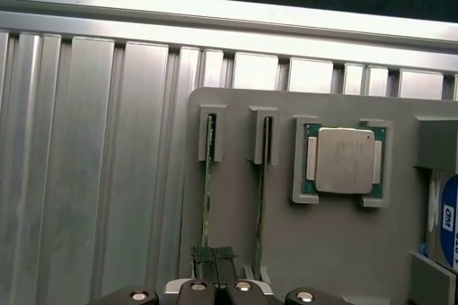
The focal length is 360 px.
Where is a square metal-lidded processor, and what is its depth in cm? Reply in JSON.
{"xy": [345, 151], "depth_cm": 23.2}
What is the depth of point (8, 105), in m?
0.26
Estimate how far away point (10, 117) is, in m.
0.26
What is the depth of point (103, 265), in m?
0.26
